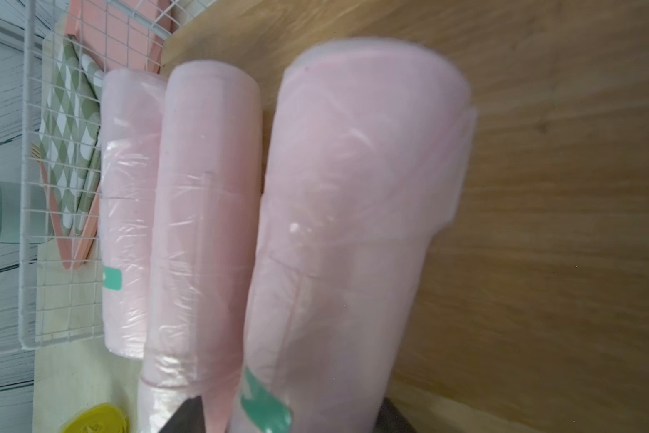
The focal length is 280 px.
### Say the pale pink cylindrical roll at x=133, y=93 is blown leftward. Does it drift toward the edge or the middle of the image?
the edge

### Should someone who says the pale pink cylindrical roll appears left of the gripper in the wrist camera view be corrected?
no

